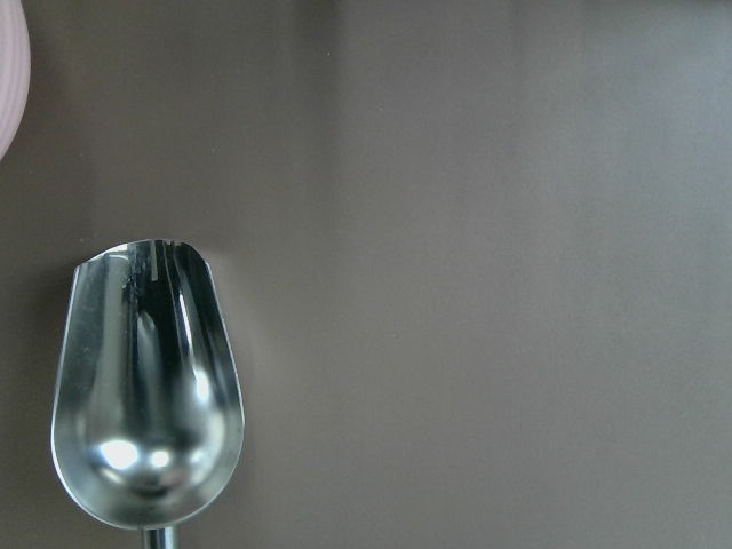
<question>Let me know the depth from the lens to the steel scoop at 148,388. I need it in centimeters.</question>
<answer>28.1</answer>
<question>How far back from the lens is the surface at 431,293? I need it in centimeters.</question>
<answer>31.1</answer>
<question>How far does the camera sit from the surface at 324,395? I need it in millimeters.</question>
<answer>314</answer>
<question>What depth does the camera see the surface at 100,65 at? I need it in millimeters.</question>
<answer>284</answer>
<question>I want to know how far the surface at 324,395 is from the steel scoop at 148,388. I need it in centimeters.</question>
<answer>9.7</answer>
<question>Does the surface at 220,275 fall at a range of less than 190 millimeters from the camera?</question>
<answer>no</answer>
